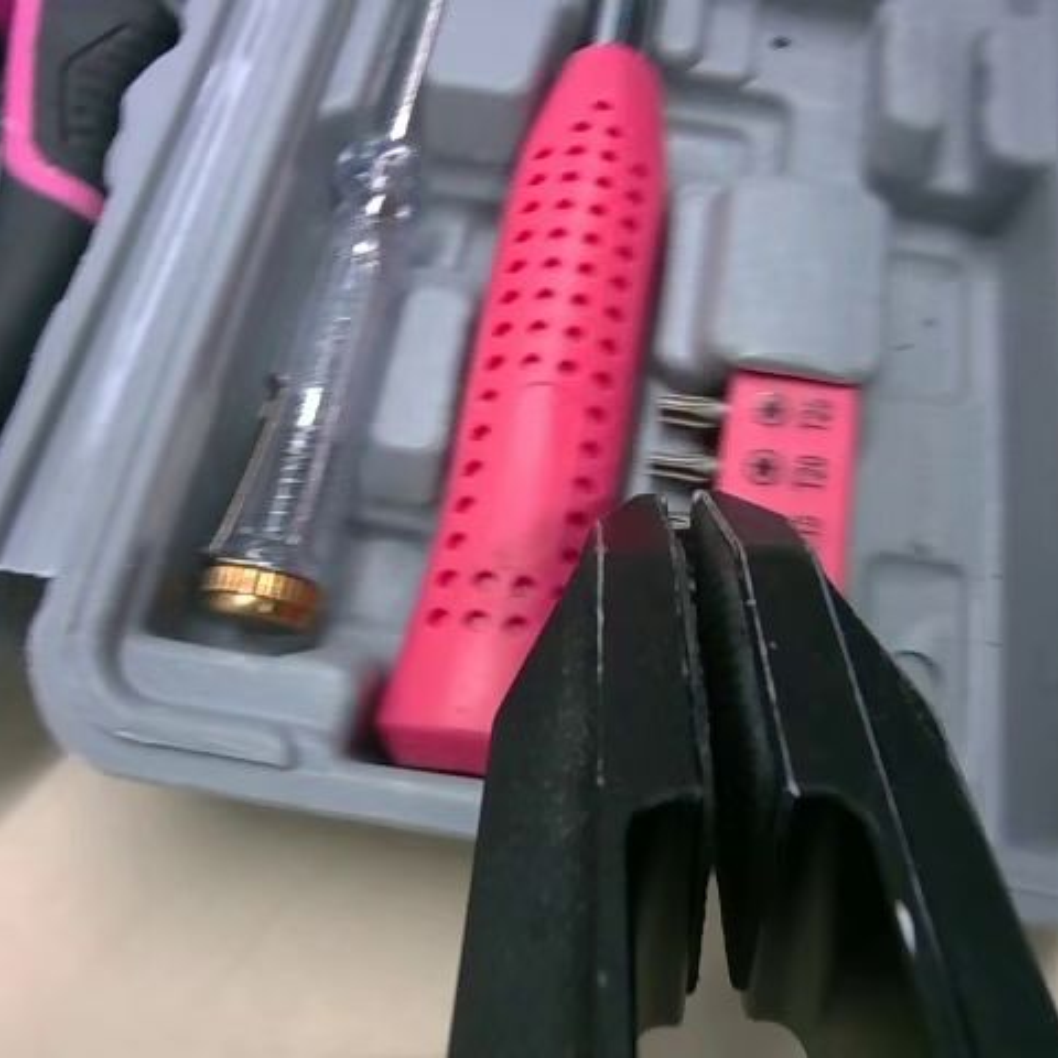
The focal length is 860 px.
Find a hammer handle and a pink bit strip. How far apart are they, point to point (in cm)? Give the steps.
Hammer handle: pixel (545, 395), depth ≈ 10.8 cm
Pink bit strip: pixel (792, 455), depth ≈ 10.9 cm
Offset in the image plane ≈ 3.2 cm
Depth offset = 10.9 - 10.8 = 0.1 cm
Straight-line distance = sqrt(offset in the image plane^2 + depth offset^2) = sqrt(3.2^2 + 0.1^2) = 3.2 cm
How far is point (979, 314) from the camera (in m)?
0.131
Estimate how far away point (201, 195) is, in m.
0.110
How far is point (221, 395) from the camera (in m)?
0.106
